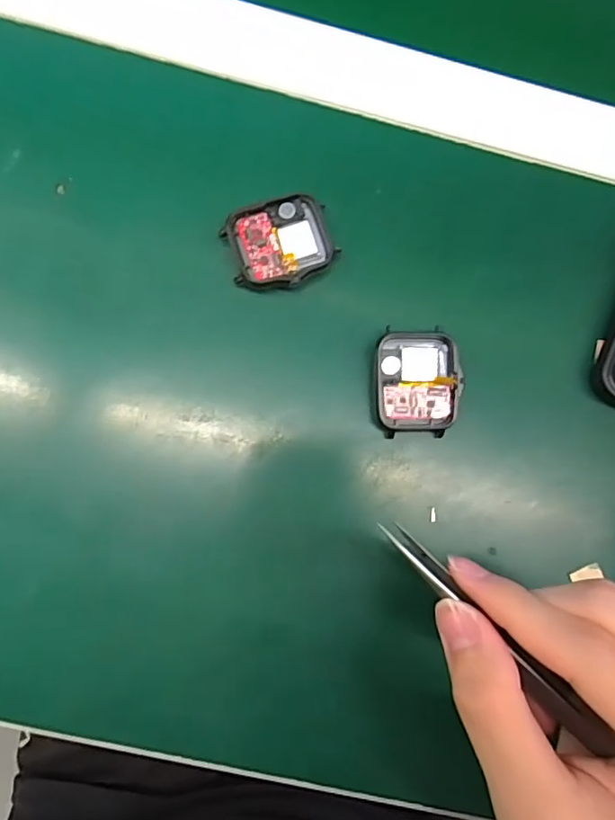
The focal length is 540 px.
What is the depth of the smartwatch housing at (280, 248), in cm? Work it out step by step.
Edge pixels: (235, 283), (339, 248)
Actual size: about 4.9 cm
Apparent size = sqrt((339 - 235)^2 + (283 - 248)^2) = 110 px
Distance from the camera = focal length * actual size / apparent size = 540 * 4.9 / 110 = 24.1 cm
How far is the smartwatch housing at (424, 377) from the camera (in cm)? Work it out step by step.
Edge pixels: (436, 330), (435, 438)
Actual size: about 4.8 cm
Apparent size = sqrt((436 - 435)^2 + (438 - 330)^2) = 108 px
Distance from the camera = focal length * actual size / apparent size = 540 * 4.8 / 108 = 24.0 cm
